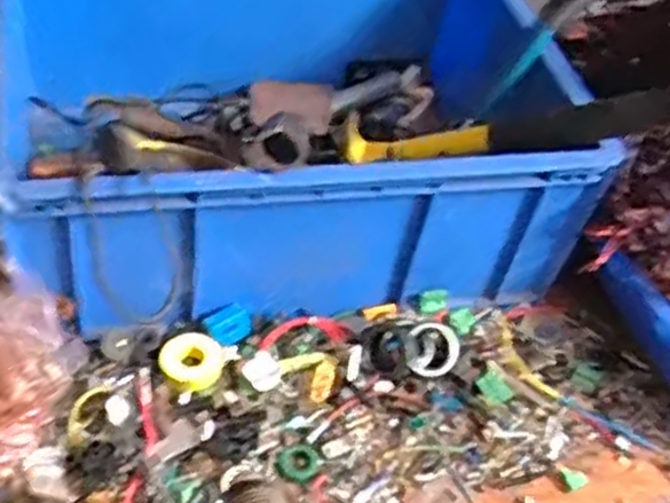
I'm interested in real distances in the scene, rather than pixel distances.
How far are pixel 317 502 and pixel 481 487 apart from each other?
0.445 feet

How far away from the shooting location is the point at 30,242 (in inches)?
23.40

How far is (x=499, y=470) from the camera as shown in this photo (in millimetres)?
698

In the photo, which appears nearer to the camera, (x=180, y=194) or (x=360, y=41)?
(x=180, y=194)

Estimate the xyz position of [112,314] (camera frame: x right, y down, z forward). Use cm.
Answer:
(-17.8, 5.0, 67.4)

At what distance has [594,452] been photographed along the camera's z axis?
0.723m

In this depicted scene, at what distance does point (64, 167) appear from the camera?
733mm

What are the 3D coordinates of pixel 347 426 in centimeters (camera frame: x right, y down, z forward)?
(1.0, 14.3, 69.3)

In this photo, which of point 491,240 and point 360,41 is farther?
point 360,41

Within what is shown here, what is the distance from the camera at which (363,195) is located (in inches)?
26.05

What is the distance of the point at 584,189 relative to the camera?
0.703 m

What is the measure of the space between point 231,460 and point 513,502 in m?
0.227

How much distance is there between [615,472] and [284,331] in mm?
295

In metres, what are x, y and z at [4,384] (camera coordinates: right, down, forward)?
(-0.234, 0.093, 0.582)

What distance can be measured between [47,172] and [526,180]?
1.296 feet

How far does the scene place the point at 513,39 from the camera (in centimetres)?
89.1

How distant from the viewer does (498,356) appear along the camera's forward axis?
75.4 centimetres

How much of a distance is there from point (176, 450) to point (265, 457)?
70mm

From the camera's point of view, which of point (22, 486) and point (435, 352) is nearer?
point (22, 486)

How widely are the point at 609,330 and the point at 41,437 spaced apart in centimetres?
50.6

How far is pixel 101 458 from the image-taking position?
0.626 m

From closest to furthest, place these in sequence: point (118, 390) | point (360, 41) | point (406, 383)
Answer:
point (118, 390) < point (406, 383) < point (360, 41)

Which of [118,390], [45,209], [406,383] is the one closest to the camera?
[45,209]
